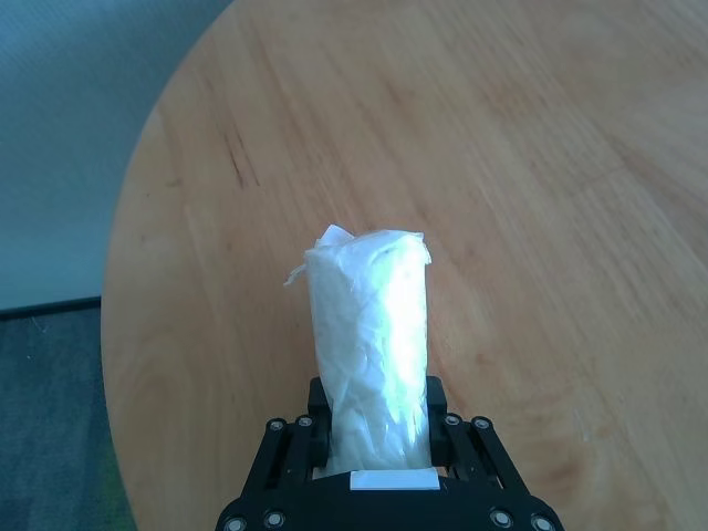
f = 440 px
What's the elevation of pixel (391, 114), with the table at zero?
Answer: about 0.0 centimetres
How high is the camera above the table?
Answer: about 20.0 centimetres
